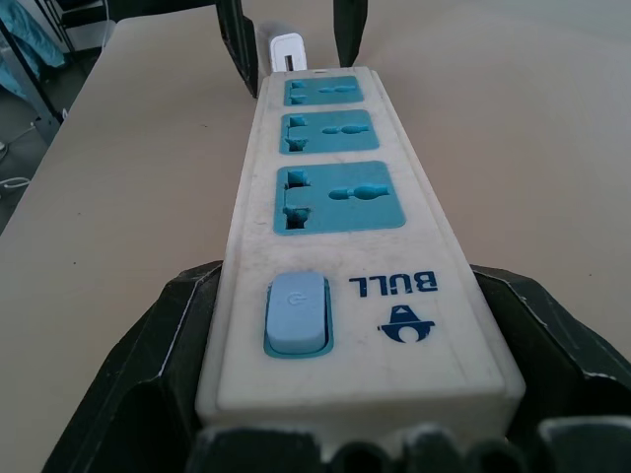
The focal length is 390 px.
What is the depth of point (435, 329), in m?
0.069
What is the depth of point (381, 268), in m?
0.082
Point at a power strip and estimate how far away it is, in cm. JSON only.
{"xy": [356, 332], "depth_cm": 7.0}
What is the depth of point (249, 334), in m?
0.070
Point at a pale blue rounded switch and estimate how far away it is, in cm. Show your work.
Pixel: (297, 303)
Edges: (267, 312), (326, 312)
Size in pixels = 326 − 267 = 59 px
True size ≈ 1.1 cm
Depth = focal length × true size / size in pixels = 390 × 1.1 / 59 = 7.3 cm
